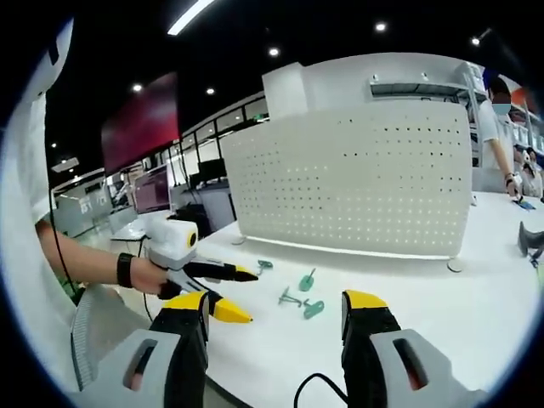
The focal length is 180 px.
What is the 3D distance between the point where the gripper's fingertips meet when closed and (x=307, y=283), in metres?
0.266

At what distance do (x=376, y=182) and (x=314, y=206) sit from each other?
17.1 centimetres

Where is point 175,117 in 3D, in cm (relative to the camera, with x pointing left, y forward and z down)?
(39.6, 57.0, -37.1)

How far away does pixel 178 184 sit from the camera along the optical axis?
5.625 meters

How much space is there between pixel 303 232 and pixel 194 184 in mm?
2826

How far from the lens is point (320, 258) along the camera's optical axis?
0.455 metres

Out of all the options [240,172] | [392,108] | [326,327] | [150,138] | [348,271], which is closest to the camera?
[326,327]

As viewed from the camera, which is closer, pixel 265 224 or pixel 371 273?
pixel 371 273

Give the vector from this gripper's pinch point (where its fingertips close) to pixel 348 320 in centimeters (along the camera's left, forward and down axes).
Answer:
(-2.8, -5.1, 0.3)

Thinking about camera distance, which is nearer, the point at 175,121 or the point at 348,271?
the point at 348,271

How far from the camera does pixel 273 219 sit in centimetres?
55.5

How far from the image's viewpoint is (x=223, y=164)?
3039 millimetres

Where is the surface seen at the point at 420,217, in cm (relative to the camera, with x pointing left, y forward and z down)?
(-33.3, 31.2, 1.6)

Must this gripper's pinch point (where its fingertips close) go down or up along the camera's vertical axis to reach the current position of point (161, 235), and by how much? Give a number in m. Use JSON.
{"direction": "up", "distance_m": 0.021}

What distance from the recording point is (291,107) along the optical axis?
2445mm

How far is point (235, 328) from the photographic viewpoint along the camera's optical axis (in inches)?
10.83

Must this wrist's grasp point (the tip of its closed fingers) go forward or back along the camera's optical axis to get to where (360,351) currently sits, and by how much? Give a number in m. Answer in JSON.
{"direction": "back", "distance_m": 0.073}

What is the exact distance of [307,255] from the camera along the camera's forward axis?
48.5 centimetres

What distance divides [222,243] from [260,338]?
44.3 centimetres

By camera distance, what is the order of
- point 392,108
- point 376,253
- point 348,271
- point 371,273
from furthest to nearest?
point 376,253, point 348,271, point 371,273, point 392,108

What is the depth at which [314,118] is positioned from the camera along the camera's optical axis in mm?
377

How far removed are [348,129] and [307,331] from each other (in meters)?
0.408

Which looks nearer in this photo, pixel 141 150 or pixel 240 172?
pixel 240 172

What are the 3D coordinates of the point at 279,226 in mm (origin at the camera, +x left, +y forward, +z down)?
(-14, 552, 50)

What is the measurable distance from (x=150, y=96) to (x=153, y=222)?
0.733m

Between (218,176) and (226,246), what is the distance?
259.3 centimetres

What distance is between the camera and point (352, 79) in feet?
6.596
